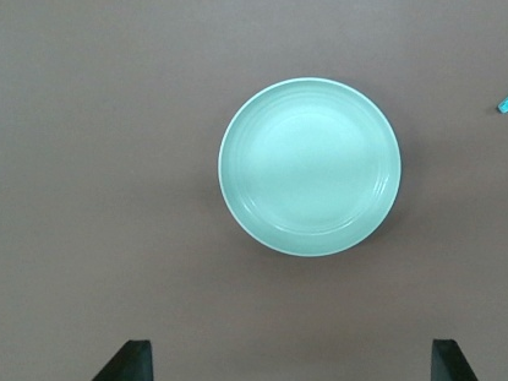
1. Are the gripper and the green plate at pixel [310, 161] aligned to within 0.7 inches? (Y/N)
N.
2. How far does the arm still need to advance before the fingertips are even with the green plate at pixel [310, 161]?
14.6 inches.
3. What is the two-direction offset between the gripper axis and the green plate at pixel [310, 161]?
0.2 inches to the left and 1.7 inches up.
